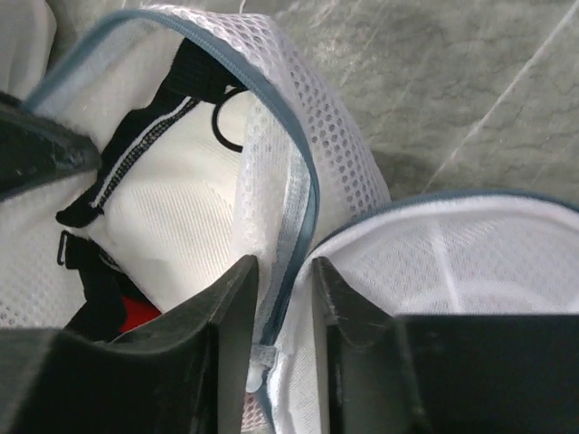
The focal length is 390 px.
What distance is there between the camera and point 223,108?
17.1cm

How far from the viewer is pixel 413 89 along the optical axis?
196 mm

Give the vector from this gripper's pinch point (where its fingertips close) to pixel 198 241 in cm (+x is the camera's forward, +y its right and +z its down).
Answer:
(3.2, -4.0, -0.7)

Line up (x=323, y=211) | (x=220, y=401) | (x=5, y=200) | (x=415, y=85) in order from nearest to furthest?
(x=220, y=401), (x=323, y=211), (x=5, y=200), (x=415, y=85)

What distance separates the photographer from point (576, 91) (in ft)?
0.523

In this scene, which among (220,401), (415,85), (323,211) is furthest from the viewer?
(415,85)

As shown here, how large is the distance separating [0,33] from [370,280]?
35.3 cm

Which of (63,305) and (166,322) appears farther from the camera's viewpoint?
(63,305)

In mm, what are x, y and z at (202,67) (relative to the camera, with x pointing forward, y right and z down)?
(162, -36, -62)

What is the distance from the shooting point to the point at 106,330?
0.657 feet

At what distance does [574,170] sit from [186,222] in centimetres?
17.0

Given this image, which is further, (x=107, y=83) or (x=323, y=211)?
(x=107, y=83)

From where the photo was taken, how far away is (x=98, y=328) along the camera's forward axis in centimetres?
20.0

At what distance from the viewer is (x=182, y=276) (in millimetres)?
186

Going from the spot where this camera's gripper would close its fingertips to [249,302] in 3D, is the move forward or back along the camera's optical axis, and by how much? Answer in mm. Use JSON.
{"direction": "back", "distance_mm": 23}

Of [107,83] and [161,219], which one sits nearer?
[107,83]

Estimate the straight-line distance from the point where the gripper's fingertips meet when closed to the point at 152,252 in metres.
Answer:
0.079

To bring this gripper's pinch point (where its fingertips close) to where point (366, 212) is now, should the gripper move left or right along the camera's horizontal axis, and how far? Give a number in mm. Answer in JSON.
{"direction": "right", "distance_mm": 30}

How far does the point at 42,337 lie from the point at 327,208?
0.108m

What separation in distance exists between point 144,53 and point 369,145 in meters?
0.116

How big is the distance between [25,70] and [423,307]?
373 mm

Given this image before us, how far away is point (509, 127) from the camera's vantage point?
17.3 centimetres

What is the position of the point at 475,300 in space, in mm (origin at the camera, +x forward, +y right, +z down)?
(139, 67, 30)

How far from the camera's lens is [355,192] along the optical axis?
0.141m

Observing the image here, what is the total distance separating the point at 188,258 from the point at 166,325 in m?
0.104

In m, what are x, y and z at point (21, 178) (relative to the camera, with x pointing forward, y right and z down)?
(0.164, -0.111, -0.016)

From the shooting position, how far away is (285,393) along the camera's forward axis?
148 mm
